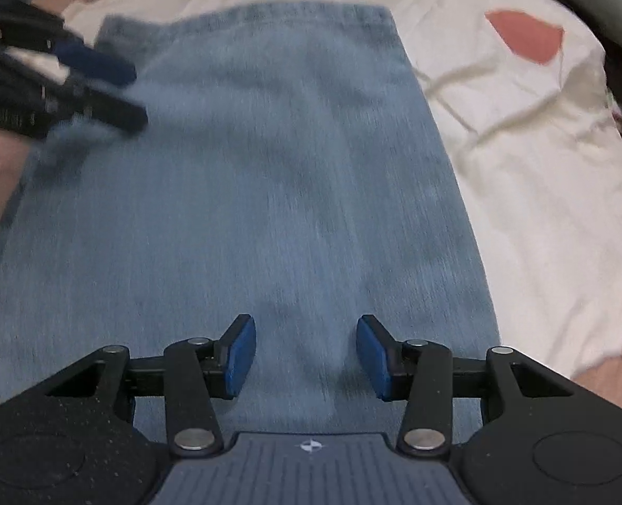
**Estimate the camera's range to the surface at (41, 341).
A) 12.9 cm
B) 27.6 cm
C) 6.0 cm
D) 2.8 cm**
A)

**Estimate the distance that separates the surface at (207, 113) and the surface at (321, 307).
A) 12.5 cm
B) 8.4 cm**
A)

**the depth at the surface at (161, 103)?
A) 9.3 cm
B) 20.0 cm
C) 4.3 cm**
B)

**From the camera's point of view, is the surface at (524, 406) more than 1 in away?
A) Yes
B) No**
A)

